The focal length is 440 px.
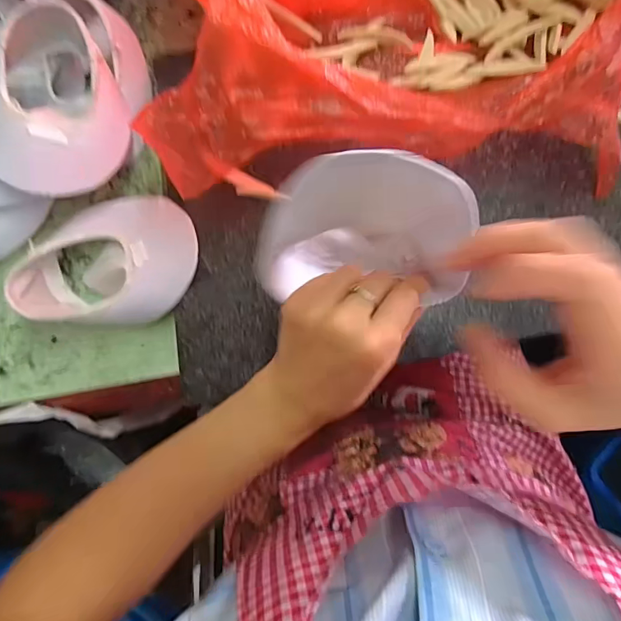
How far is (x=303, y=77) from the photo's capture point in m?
0.291

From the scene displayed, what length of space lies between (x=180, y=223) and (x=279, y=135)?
128 mm

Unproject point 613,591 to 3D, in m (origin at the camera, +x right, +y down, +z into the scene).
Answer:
(0.144, 0.131, 0.211)

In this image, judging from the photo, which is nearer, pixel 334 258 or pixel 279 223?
pixel 279 223

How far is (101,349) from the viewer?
40.9cm

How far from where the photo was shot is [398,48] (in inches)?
15.89

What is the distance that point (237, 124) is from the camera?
30.7cm

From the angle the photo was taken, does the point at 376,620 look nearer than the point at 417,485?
Yes

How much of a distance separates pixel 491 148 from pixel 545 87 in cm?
6.7

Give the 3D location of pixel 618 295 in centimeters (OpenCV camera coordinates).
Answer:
(12.4, -0.7, 16.8)

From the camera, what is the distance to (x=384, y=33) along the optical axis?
406 mm

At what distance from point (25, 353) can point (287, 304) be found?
11.09 inches

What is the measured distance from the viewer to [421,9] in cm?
40.3

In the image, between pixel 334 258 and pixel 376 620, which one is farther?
pixel 334 258

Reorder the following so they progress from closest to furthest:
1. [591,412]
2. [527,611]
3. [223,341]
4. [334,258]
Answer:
[591,412] → [527,611] → [334,258] → [223,341]

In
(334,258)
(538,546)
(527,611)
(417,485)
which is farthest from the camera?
(334,258)

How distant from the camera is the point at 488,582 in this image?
0.232m

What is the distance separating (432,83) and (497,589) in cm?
39.8

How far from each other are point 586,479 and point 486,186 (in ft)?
1.603

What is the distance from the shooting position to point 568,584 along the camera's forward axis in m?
0.225

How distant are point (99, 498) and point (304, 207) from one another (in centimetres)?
21.3

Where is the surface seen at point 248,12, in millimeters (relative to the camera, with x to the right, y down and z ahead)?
(-42, -201, 279)

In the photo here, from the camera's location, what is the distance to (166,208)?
397 millimetres
